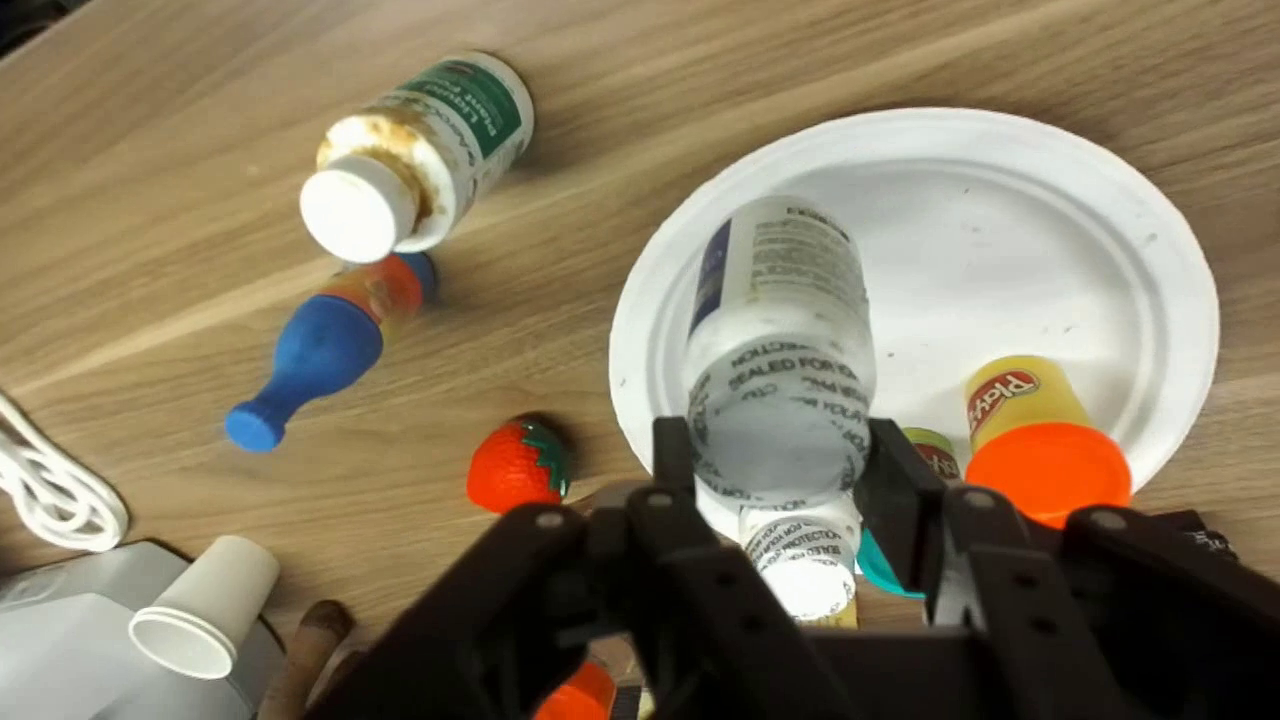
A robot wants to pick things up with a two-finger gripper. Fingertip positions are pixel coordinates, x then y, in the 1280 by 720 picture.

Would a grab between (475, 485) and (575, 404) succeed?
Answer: Yes

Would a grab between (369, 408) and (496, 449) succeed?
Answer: No

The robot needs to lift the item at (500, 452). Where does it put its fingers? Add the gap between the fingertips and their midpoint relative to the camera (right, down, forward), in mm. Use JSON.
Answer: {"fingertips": [[463, 430], [594, 449]], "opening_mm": 65, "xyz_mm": [-55, 36, 350]}

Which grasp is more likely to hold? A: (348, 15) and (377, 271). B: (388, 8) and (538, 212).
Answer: A

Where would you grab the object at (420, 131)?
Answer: [[324, 75], [483, 251]]

